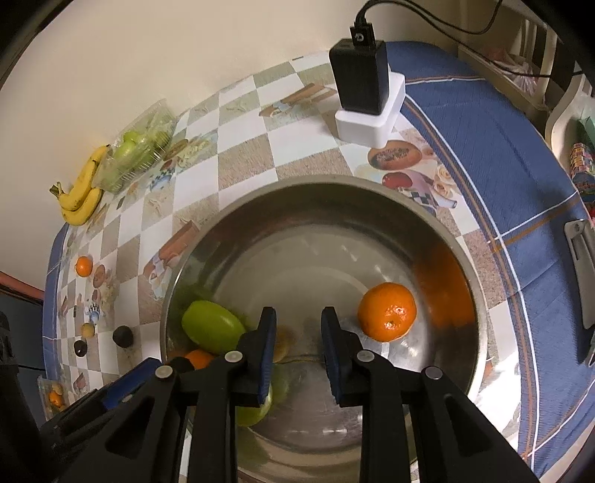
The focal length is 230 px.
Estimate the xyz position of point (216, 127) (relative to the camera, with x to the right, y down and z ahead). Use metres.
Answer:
(-0.113, -0.183, 0.275)

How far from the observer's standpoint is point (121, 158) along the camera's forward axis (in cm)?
27.7

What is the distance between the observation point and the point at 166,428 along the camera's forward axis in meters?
0.043

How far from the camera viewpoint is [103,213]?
32.4 cm

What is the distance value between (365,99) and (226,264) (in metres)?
0.186

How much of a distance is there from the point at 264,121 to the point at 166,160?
168 mm

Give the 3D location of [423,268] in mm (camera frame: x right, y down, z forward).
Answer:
(87, 9, 139)

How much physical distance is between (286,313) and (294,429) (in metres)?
0.095

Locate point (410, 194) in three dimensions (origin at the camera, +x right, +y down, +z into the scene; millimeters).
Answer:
(94, -51, 168)

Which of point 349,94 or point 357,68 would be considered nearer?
point 357,68

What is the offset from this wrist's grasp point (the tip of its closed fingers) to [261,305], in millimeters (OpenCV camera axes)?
(-28, 3, 46)

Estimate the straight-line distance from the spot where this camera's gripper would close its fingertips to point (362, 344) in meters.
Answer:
0.054

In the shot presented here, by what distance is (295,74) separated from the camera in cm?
26.6

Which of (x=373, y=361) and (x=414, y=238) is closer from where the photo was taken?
(x=373, y=361)

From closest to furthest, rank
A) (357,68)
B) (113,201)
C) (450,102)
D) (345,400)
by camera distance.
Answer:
(345,400), (357,68), (450,102), (113,201)

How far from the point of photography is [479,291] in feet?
0.337

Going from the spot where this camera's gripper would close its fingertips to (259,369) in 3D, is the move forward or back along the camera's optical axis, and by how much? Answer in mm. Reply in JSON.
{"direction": "back", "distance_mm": 55}

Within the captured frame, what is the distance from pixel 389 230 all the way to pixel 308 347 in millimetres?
102

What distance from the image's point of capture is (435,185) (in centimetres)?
16.2

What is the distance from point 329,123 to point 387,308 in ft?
0.658

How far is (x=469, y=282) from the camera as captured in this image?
0.107 metres

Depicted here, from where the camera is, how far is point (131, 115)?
0.993ft

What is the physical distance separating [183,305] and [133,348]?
127mm

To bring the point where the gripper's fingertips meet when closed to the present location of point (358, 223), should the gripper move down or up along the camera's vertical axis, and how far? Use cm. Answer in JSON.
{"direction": "up", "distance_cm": 6.0}

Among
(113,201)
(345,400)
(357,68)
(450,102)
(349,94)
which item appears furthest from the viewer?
(113,201)

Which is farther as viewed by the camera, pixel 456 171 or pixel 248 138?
pixel 248 138

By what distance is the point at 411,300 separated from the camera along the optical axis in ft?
0.395
